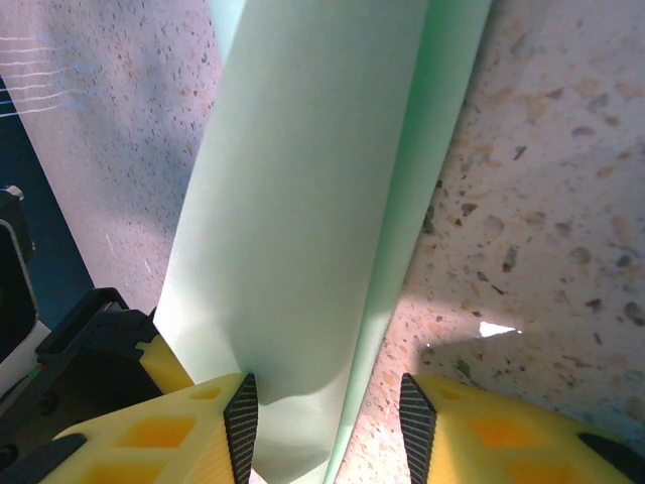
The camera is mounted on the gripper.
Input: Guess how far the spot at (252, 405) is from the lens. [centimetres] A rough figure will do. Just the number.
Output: 9
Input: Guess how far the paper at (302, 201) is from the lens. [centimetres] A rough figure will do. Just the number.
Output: 8
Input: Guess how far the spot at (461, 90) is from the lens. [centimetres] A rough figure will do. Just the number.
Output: 6
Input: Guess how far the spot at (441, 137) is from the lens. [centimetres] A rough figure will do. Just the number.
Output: 6
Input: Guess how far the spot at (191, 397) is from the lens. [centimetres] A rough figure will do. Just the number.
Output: 8
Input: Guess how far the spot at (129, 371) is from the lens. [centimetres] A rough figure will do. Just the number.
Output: 13
